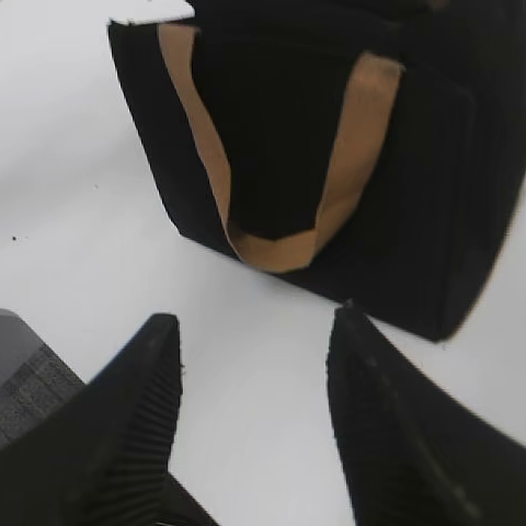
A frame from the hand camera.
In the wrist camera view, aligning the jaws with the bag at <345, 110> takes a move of 52mm right and 19mm up.
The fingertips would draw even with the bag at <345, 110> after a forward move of 188mm.
